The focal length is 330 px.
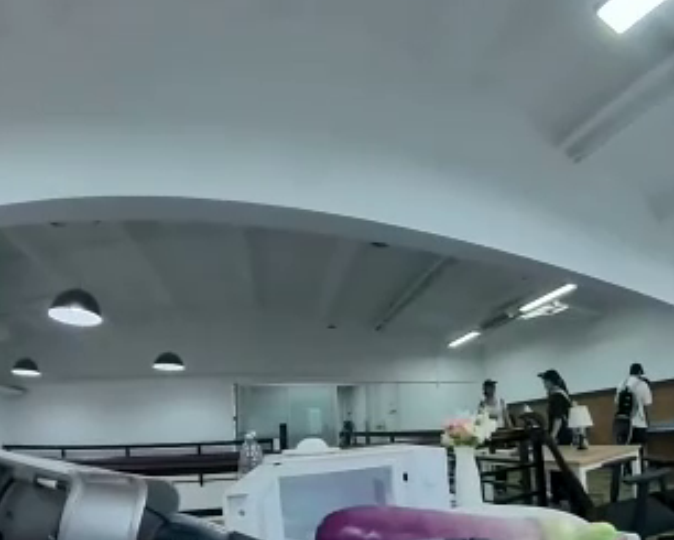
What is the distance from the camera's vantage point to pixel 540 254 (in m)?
2.078

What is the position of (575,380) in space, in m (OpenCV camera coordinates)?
(3.700, 1.578, 4.116)

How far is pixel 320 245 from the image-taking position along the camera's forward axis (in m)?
4.211

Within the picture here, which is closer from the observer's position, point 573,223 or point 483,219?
point 483,219

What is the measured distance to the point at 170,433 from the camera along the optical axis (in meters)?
5.296

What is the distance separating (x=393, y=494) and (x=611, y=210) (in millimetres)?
3297

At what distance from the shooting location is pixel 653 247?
101.24 inches

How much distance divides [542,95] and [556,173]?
654 mm

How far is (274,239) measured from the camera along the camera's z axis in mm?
4138

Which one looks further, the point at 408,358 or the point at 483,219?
the point at 408,358

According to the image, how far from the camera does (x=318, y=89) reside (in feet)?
7.379

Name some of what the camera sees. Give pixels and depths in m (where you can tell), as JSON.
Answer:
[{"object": "eggplant", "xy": [406, 530], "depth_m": 0.143}, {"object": "microwave", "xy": [346, 479]}]

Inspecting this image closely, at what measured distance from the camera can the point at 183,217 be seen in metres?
1.898

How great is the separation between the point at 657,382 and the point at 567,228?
320.0cm

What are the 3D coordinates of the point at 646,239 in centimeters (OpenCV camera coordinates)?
(308.8, -59.1, 259.3)

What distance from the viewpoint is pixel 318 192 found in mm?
1914

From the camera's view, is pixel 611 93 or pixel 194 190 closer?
pixel 194 190

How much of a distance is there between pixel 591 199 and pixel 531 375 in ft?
10.559
